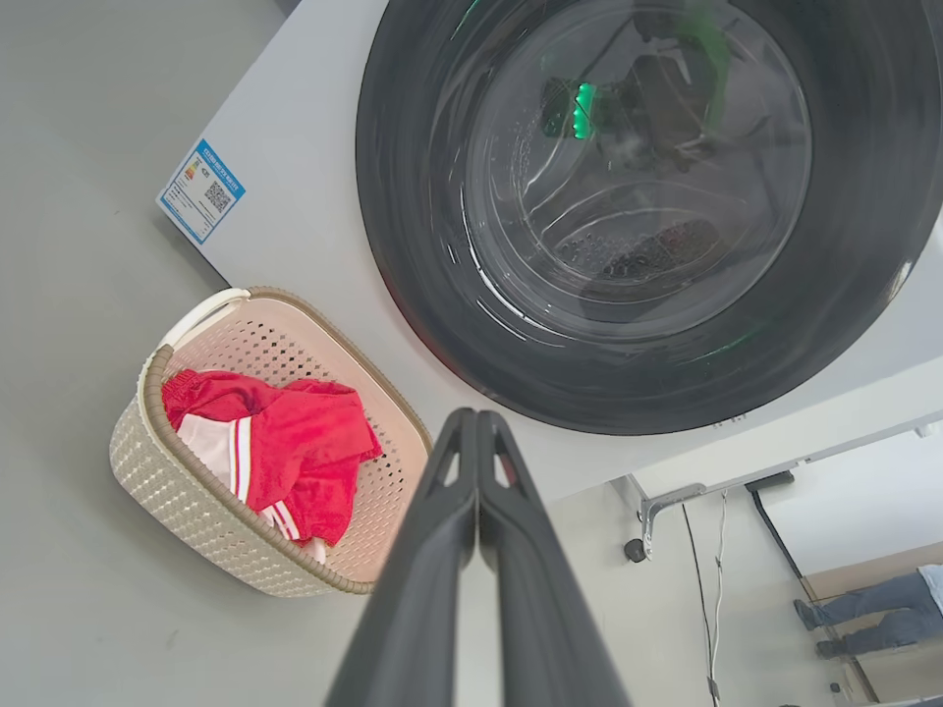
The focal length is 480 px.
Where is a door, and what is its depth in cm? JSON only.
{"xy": [661, 207], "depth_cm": 47.1}
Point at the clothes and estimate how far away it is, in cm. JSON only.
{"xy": [268, 453], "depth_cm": 43.5}
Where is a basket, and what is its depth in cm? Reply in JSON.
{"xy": [180, 501], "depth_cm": 36.8}
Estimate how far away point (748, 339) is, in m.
0.44
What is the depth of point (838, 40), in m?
0.34
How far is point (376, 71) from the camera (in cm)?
42.1
